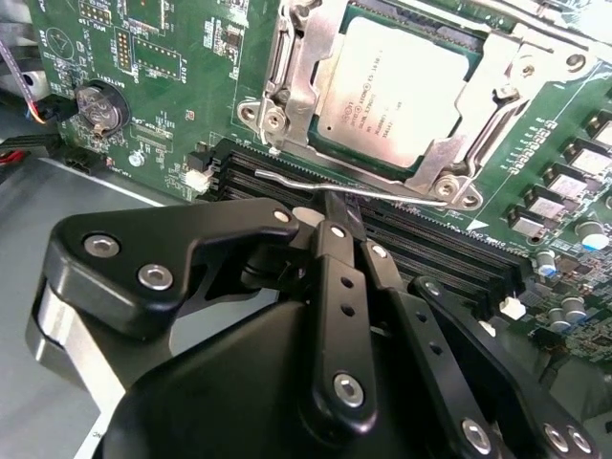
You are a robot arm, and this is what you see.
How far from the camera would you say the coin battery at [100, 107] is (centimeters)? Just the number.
16.3
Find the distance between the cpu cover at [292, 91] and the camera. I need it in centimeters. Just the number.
13.2
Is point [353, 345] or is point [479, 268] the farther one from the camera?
point [479, 268]
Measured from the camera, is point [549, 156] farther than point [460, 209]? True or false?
False.
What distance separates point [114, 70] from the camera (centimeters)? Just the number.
15.6
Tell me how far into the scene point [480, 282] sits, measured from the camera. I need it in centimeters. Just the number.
17.1
